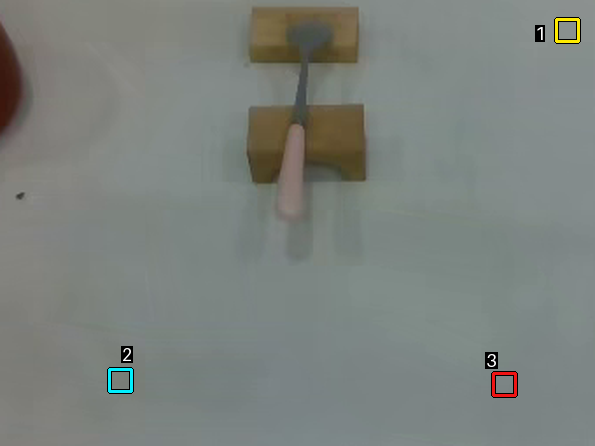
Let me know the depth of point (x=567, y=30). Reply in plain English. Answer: It's 61.5 cm away.
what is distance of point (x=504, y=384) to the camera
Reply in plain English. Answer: 49.6 cm, roughly.
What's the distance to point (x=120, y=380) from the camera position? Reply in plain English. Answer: Close to 51.0 cm.
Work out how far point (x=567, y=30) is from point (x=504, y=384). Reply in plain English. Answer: Approximately 22.9 cm.
